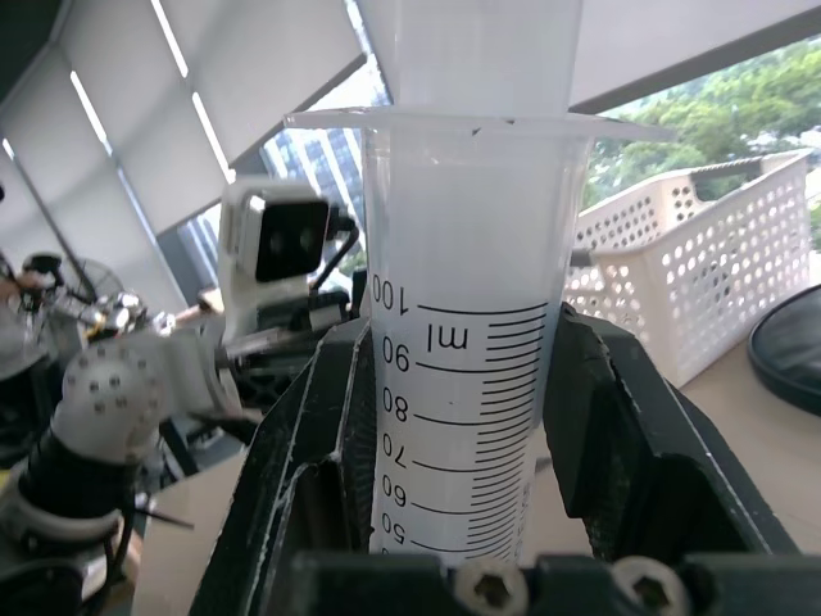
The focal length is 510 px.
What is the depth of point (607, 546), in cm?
6.9
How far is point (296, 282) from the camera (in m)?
0.25
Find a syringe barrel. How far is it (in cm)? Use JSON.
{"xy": [471, 205], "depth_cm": 7.5}
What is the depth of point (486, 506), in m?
0.10
